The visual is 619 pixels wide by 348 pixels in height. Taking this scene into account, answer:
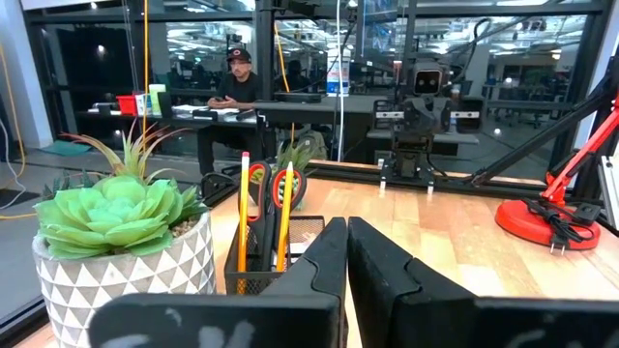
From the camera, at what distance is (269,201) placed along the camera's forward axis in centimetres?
31.7

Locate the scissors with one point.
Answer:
[280, 184]

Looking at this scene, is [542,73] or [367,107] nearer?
[367,107]

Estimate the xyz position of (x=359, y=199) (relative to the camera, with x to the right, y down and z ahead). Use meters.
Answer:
(0.099, 0.047, 0.662)

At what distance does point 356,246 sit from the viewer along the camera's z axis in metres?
0.086

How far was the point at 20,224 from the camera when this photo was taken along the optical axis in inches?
87.67

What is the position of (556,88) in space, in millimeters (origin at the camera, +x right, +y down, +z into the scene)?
(2371, -862, 3003)

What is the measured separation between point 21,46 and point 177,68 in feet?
6.105

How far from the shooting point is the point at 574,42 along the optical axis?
2888 millimetres

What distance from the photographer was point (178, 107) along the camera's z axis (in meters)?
2.430

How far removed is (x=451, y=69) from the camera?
0.544 meters

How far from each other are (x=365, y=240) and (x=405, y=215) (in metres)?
0.536

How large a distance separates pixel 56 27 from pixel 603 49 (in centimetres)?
565.8

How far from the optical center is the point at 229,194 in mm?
655

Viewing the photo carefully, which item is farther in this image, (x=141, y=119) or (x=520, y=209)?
(x=141, y=119)

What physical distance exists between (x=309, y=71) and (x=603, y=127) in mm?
2781

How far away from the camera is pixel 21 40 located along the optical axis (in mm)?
3650

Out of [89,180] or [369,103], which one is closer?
[89,180]
